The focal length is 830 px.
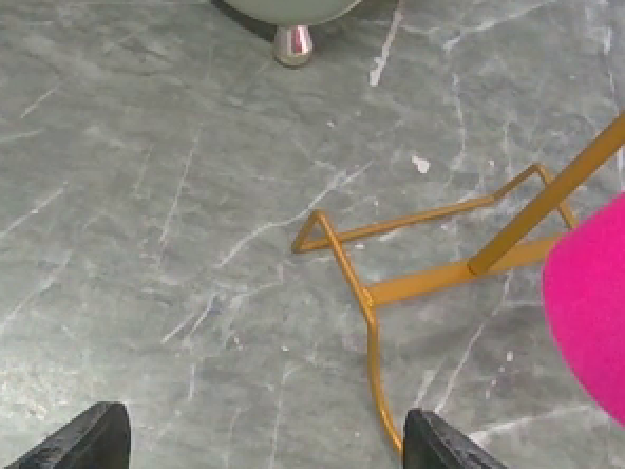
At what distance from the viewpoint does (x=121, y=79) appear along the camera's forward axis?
1.625ft

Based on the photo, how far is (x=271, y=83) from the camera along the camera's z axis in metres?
0.531

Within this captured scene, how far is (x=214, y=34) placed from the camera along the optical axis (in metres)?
0.537

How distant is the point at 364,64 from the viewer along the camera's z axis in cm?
56.6

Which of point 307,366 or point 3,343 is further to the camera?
point 307,366

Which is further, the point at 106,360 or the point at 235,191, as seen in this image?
the point at 235,191

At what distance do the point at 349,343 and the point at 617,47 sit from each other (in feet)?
1.197

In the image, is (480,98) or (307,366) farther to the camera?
(480,98)

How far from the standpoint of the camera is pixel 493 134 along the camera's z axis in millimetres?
572

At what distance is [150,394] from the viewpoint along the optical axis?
40.0cm

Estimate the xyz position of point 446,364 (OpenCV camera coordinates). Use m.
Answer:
(0.075, 0.074, 0.465)

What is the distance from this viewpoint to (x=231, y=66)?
528mm

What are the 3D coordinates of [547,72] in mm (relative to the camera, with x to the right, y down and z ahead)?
(170, -116, 623)

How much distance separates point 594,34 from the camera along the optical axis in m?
0.664

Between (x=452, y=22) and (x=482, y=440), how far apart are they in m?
0.315

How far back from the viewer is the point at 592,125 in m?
0.608

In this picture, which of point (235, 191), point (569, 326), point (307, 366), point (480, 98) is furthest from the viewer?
point (480, 98)

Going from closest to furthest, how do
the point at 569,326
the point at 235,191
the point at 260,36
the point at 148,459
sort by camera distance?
the point at 569,326 < the point at 148,459 < the point at 235,191 < the point at 260,36

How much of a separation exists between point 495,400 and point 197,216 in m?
0.196

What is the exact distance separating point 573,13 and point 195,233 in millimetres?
379

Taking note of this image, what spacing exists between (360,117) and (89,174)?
0.179 meters

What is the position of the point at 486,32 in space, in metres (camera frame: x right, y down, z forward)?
(0.125, -0.144, 0.623)

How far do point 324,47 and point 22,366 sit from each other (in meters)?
0.295
